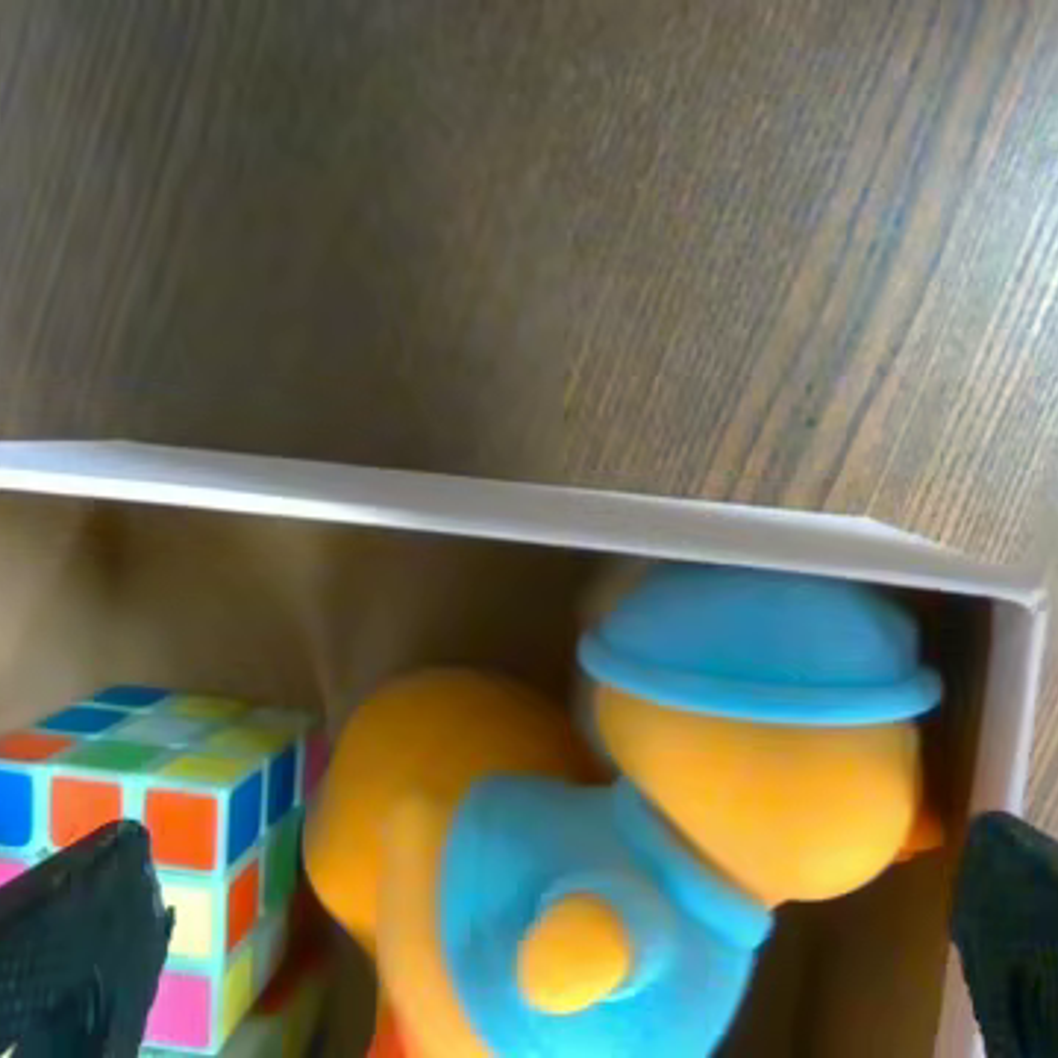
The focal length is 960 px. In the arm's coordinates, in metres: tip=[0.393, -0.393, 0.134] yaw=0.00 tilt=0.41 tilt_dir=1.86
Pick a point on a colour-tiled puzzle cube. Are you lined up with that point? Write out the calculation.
Colour-tiled puzzle cube: at (189, 762)
Where the gripper would land: (597, 736)
Offset right in the picture ~ -0.088 m
Offset up in the picture ~ -0.021 m
Picture right, in the arm's axes = (cos(yaw), sin(yaw)) = (cos(0.00), sin(0.00)) = (1.000, 0.000)
Picture up, in the arm's axes = (-sin(yaw), cos(yaw)) = (0.000, 1.000)
Move = offset right * picture right + offset up * picture up = -0.088 * (1.000, 0.000) + (-0.021) * (0.000, 1.000) = (-0.088, -0.021) m
New position = tip + move = (0.393, -0.393) + (-0.088, -0.021) = (0.305, -0.414) m
Length of the move = sqrt((-0.088)**2 + (-0.021)**2) = 0.090 m
Lined up (within 0.02 m)? 0.090 >= 0.02, so no
